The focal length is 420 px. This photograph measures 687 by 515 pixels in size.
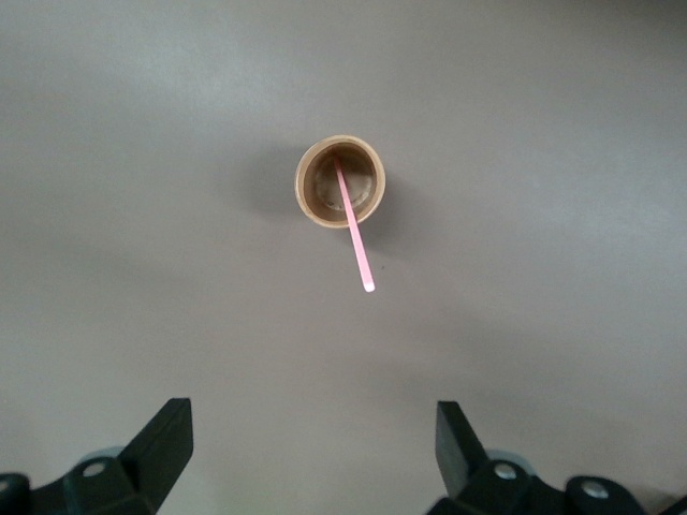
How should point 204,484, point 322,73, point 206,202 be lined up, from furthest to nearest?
1. point 204,484
2. point 206,202
3. point 322,73

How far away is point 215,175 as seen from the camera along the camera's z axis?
497 mm

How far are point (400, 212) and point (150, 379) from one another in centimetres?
39.2

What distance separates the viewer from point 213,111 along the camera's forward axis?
483 millimetres

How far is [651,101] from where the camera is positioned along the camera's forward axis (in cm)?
46.9

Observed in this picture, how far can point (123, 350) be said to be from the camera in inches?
21.29

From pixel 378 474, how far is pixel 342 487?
0.053 metres

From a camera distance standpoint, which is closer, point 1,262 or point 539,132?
point 539,132

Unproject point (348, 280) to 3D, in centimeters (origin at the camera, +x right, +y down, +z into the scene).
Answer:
(0.3, 2.6, 51.7)

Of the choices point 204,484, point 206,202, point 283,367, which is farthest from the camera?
point 204,484

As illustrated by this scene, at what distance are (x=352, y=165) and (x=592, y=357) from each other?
388 mm

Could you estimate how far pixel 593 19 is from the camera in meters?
0.455

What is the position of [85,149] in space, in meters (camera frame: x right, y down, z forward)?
(-0.314, -0.132, 0.495)

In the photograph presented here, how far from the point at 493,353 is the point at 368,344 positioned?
6.27 inches

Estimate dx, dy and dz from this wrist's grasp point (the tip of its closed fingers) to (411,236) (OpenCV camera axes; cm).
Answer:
(9.0, -8.7, 34.1)

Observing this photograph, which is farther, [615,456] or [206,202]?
[615,456]

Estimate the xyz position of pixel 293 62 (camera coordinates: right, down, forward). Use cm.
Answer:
(-6.0, -22.4, 47.1)

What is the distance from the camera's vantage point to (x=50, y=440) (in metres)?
0.568

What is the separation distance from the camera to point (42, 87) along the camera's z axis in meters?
0.483

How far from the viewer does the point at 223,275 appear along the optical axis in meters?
0.519

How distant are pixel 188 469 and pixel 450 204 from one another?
501 millimetres

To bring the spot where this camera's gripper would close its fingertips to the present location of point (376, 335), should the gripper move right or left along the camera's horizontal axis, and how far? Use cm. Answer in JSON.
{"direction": "right", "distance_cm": 4.9}

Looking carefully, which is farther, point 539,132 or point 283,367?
point 283,367

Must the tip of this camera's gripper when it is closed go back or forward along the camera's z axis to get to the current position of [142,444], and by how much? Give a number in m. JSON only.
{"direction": "back", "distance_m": 0.047}

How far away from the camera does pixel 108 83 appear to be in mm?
480

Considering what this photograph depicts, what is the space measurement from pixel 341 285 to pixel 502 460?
0.413 m

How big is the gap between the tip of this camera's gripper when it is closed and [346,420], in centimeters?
41.7
